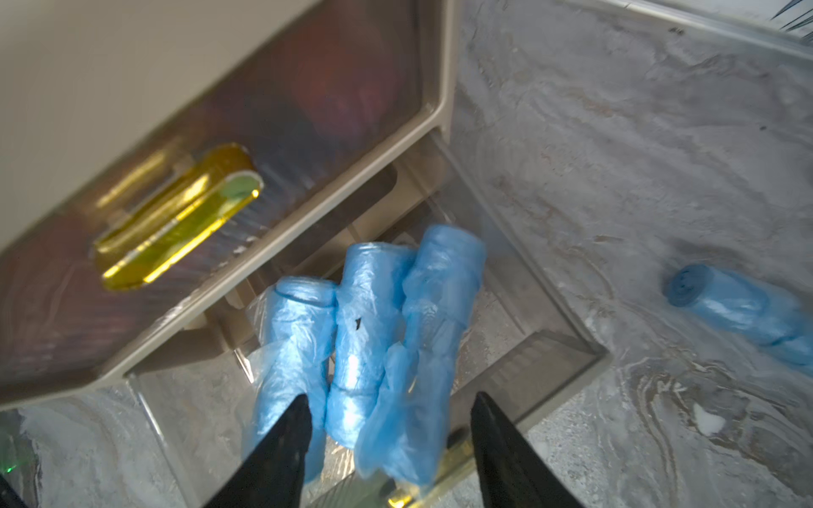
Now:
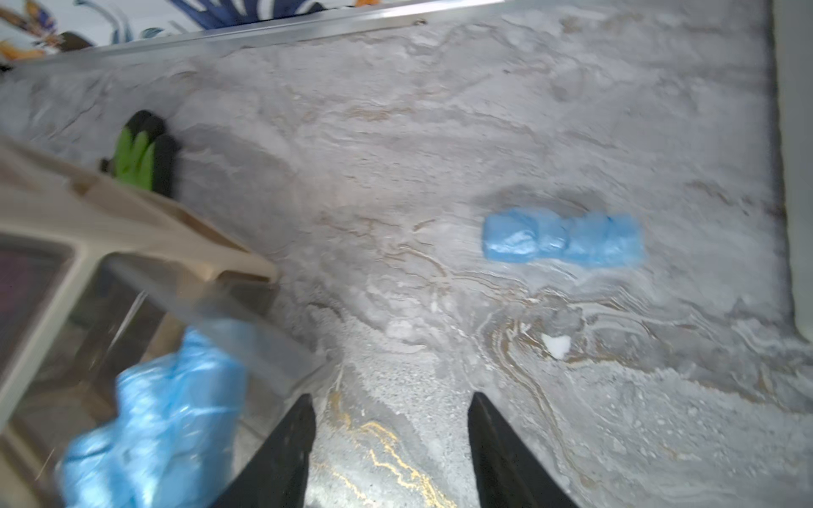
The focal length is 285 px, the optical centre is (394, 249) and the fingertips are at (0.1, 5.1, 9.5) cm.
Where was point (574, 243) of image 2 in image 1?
[800, 339]
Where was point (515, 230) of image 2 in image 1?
[740, 295]
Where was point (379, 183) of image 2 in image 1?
[573, 176]
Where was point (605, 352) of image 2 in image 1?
[758, 452]
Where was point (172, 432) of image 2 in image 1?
[401, 324]
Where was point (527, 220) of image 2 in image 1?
[758, 292]
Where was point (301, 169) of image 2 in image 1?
[495, 125]
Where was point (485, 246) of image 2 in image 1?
[691, 294]
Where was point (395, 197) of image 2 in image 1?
[586, 198]
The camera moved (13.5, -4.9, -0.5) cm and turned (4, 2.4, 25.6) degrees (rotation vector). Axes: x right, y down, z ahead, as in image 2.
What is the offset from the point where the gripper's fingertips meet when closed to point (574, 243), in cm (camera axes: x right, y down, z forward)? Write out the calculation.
Same point in image 1: (800, 339)
Lens distortion: small
Corrected for the turn = (800, 339) rotated by (-4, -2.4, -25.6) degrees = (770, 181)
Shift in x = 770 - 574 = 196 px
Pixels from centre = 770 - 394 = 376 px
Depth = (focal length * move right - pixels from centre * move ahead) / shift = (285 * 13.5 - 376 * (-0.5)) / 196 = (3847.5 - (-188)) / 196 = 4035.5 / 196 = 20.6 cm
Right of the camera = (x - centre x) * depth / focal length = (574 - 394) * 20.6 / 285 = 13.0 cm
Down from the camera = (y - centre y) * depth / focal length = (243 - 249) * 20.6 / 285 = -0.4 cm
From the fingertips = (right, down, depth) - fingertips = (13.0, -0.4, 20.6) - (0.1, 5.1, 9.5) = (12.9, -5.5, 11.1) cm
Would closing now pinch that exact spot? no
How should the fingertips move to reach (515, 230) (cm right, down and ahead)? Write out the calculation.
Same point in image 1: (740, 295)
Lens distortion: small
Corrected for the turn = (740, 295) rotated by (-4, -2.4, -25.6) degrees = (702, 168)
Shift in x = 702 - 515 = 187 px
Pixels from centre = 702 - 394 = 308 px
Depth = (focal length * move right - pixels from centre * move ahead) / shift = (285 * 13.5 - 308 * (-0.5)) / 187 = (3847.5 - (-154)) / 187 = 4001.5 / 187 = 21.4 cm
Right of the camera = (x - centre x) * depth / focal length = (515 - 394) * 21.4 / 285 = 9.1 cm
Down from the camera = (y - centre y) * depth / focal length = (230 - 249) * 21.4 / 285 = -1.4 cm
From the fingertips = (right, down, depth) - fingertips = (9.1, -1.4, 21.4) - (0.1, 5.1, 9.5) = (9.0, -6.5, 11.9) cm
Would closing now pinch that exact spot? no
